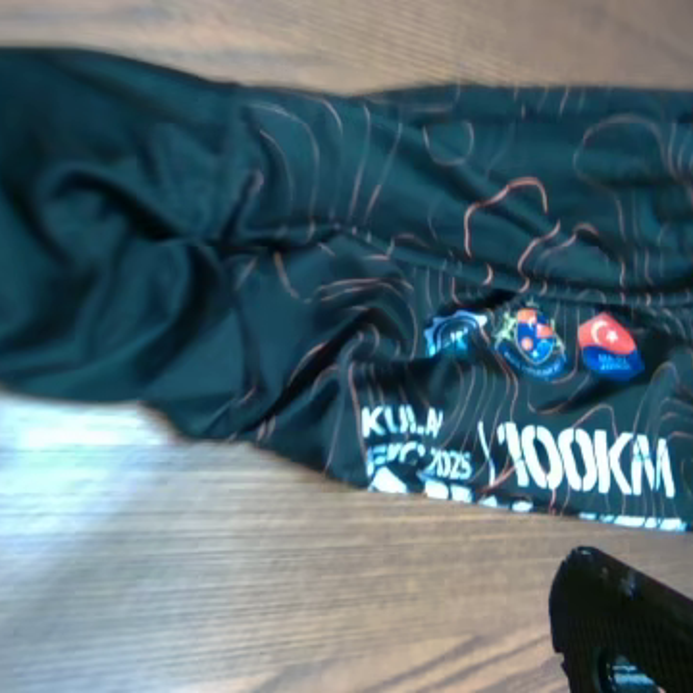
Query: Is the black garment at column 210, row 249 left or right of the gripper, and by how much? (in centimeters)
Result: 2.1 cm left.
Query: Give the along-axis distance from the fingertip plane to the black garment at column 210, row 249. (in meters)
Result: 0.180 m.
